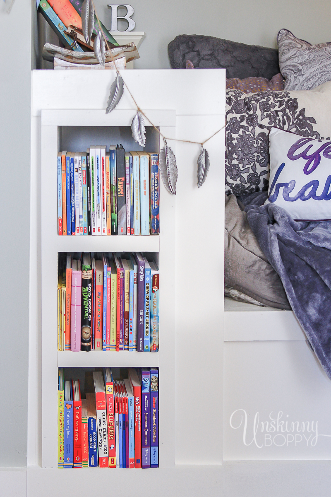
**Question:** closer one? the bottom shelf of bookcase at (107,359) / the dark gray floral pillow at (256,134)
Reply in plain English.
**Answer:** Out of the bottom shelf of bookcase at (107,359) and the dark gray floral pillow at (256,134), closest to the camera is the bottom shelf of bookcase.

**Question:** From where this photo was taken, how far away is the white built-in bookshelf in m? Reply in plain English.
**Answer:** The depth of the white built-in bookshelf is 1.47 metres.

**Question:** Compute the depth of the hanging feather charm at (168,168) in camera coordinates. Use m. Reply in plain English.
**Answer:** The hanging feather charm at (168,168) has a depth from the camera of 1.44 metres.

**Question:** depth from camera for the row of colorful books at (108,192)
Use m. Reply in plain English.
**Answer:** From the viewpoint of this photo, the row of colorful books at (108,192) is 1.46 metres away.

